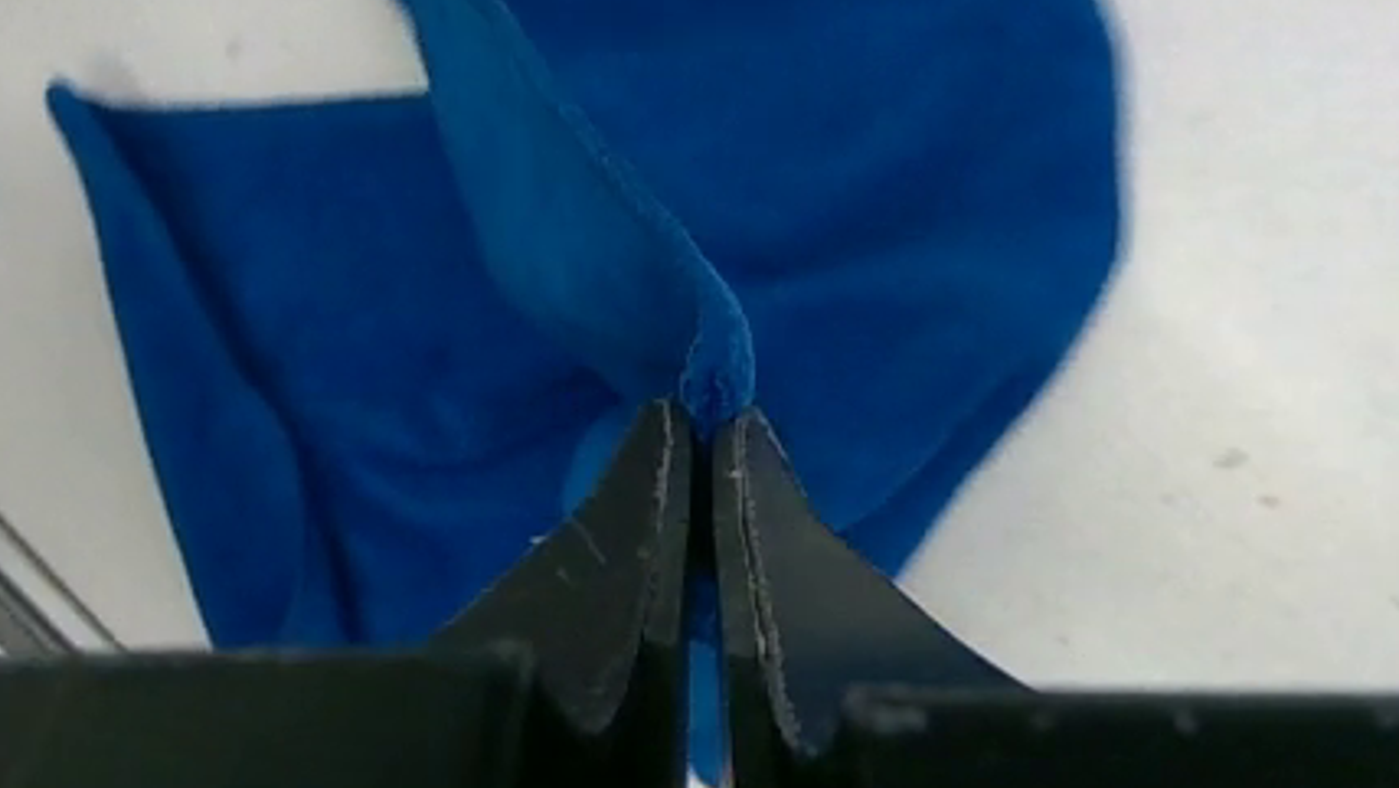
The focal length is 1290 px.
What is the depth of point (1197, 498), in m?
0.353
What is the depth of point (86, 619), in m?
0.374
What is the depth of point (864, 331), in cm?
34.6
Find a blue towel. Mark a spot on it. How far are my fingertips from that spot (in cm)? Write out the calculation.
Where the fingertips would meet: pixel (703, 437), depth ≈ 14.9 cm
Blue towel: pixel (724, 165), depth ≈ 34.8 cm
Ahead = object depth − fingertip depth = 34.8 − 14.9 = 19.9 cm
Right of the fingertips ≈ 0.4 cm
Down from the fingertips ≈ -4.9 cm
Total distance = √(ahead² + right² + down²) = √(19.9² + 0.4² + (-4.9)²) = 20.5 cm
